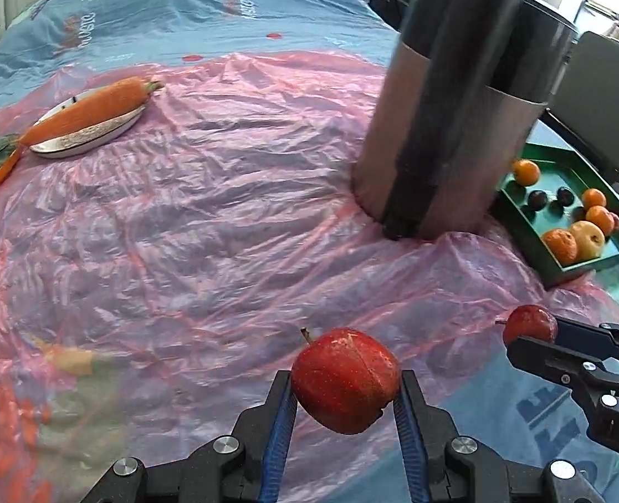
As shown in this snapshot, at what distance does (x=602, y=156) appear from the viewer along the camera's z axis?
867 millimetres

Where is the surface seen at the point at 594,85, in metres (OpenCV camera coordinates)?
(0.992, -0.653, 0.795)

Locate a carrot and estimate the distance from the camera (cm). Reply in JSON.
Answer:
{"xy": [91, 105], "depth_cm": 35.0}

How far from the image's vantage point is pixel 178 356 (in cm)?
19.6

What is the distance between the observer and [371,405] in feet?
0.31

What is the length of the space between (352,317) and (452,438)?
15.3 centimetres

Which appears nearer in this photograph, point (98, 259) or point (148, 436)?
point (148, 436)

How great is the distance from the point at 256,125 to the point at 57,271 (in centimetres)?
25.2

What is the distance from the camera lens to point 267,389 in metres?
0.19

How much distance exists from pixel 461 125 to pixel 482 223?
16.7 centimetres

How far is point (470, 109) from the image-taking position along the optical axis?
0.541 feet

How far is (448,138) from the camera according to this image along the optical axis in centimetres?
17.6

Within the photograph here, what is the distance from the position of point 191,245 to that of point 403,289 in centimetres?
16.6

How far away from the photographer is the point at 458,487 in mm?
58

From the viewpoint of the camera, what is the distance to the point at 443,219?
0.918ft

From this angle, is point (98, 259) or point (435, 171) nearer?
point (435, 171)

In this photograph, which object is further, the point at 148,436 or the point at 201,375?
the point at 201,375

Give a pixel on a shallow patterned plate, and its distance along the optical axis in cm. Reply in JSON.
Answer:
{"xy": [80, 141], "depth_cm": 34.1}

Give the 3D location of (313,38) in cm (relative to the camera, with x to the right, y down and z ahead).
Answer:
(-0.2, -53.9, 73.8)

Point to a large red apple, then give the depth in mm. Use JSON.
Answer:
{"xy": [346, 387], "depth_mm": 94}
